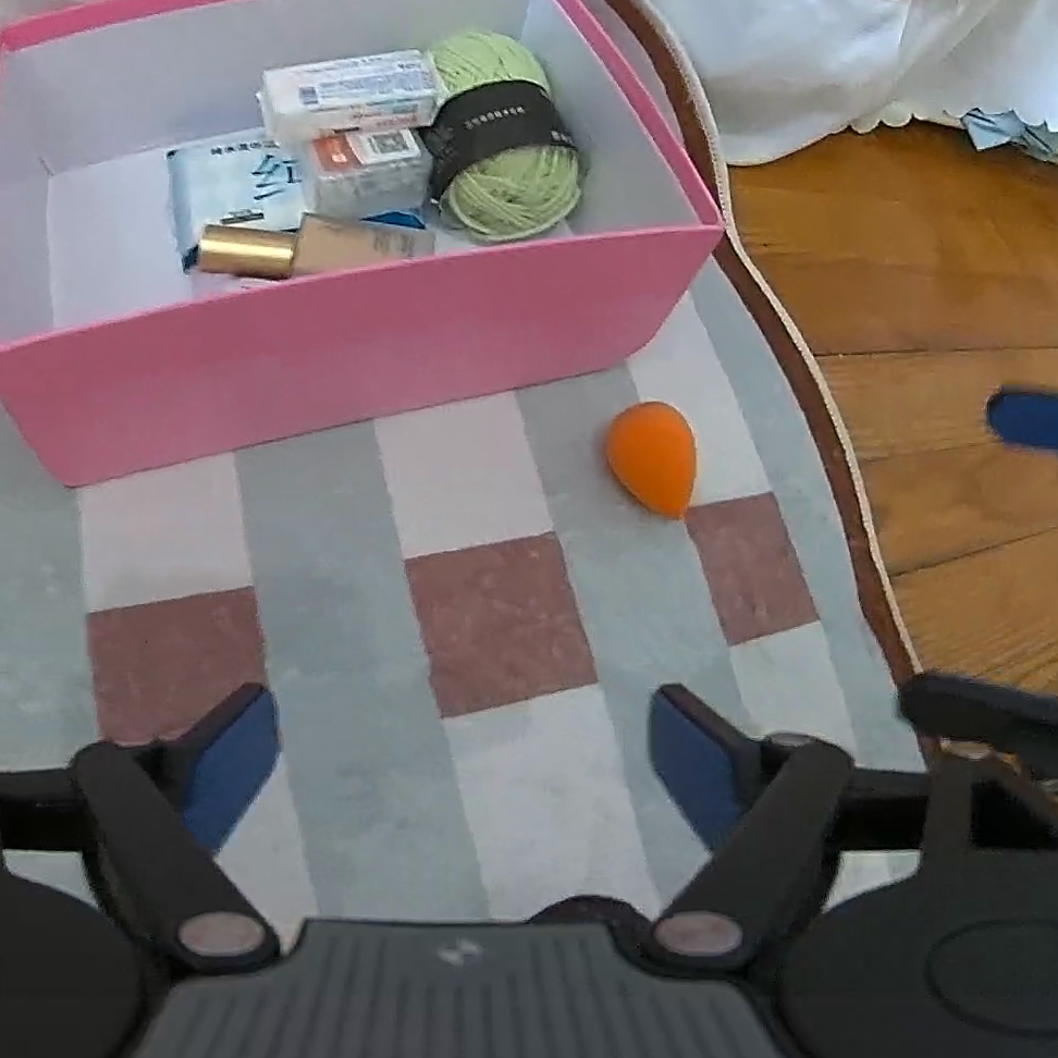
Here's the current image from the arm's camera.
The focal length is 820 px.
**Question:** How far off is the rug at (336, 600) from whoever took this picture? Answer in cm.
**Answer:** Approx. 32.4 cm.

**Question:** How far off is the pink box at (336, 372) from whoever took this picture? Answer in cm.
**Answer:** Approx. 31.0 cm.

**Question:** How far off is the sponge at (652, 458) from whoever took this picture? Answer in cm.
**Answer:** Approx. 34.2 cm.

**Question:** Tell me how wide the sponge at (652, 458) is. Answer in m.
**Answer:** Approx. 0.041 m.

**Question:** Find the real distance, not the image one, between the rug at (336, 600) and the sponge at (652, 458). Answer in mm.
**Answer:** Approx. 146 mm.

